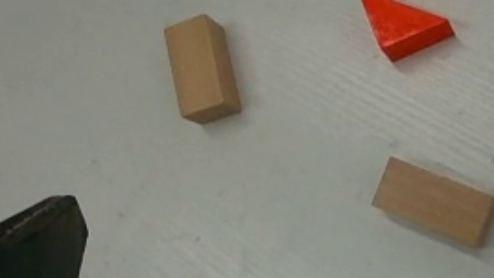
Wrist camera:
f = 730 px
Which horizontal direction in the frame leads the small red block at x=408, y=30 to the tan block at x=196, y=41?

Left

For grasp planning: is the width of the tan block at x=196, y=41 less than 1.7 cm?

No

